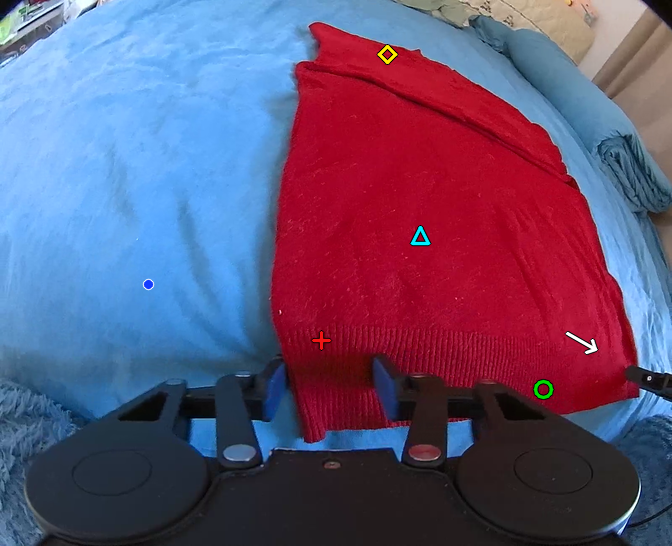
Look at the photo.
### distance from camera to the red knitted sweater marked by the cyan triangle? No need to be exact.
Looks like 8 in.

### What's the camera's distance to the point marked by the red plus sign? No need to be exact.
Depth: 6 in.

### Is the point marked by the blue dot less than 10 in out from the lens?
Yes

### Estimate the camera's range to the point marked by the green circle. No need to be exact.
Close to 7 in.

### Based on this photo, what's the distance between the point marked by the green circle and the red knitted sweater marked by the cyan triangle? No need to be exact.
About 6 in.

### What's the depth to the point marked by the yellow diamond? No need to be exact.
Depth: 14 in.

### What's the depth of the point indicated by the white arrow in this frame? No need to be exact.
Its depth is about 8 in.

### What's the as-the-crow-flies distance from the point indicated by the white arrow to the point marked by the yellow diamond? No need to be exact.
Around 18 in.

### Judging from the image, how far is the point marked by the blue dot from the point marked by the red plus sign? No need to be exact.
About 3 in.

